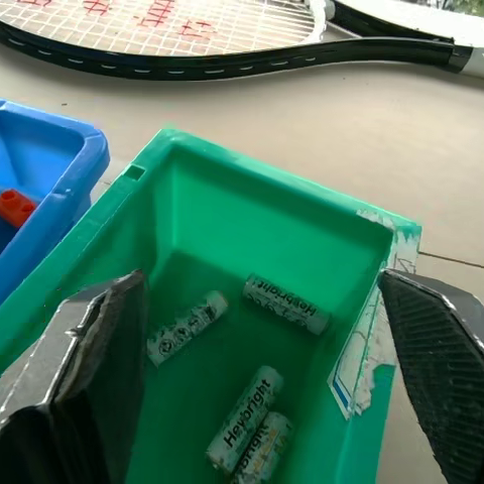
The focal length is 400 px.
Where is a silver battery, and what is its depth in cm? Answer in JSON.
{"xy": [286, 305], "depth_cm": 20.2}
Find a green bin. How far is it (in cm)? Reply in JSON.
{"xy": [197, 214], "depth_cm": 20.2}
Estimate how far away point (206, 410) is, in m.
0.181
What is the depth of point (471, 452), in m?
0.064
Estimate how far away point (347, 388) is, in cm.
12.4
